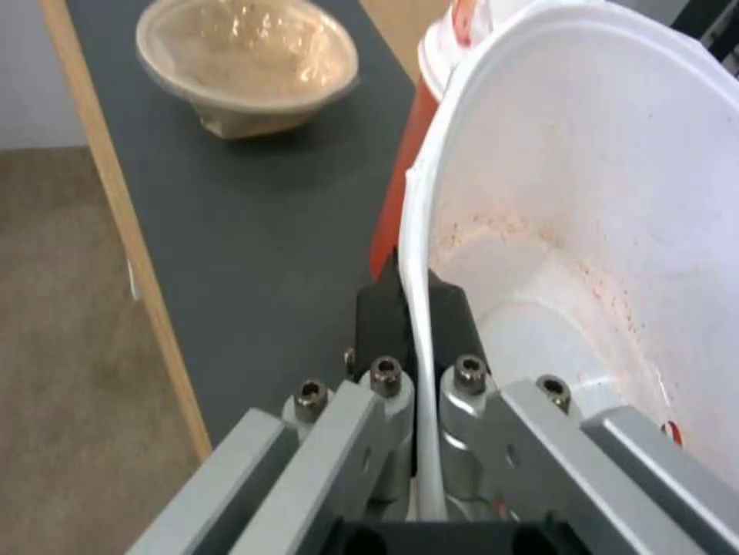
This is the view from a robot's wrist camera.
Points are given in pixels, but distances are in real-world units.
**how far between pixel column 103, row 260 and pixel column 285, row 139
Round it.**
~33 inches.

**How far away does pixel column 285, row 38 sit from the point where this was shot? Round it.**
~17 inches.

**What distance separates pixel column 508, row 438 from the camera? Round it.**
~3 inches.

**How far is pixel column 517, row 445 located from pixel column 304, row 139? Round it.**
~16 inches.

**distance pixel column 165, row 176 and pixel column 285, row 38
Round it.**
~7 inches.

**Which sits in front relative to the camera, pixel column 165, row 176 or pixel column 285, row 139?**
Pixel column 165, row 176.

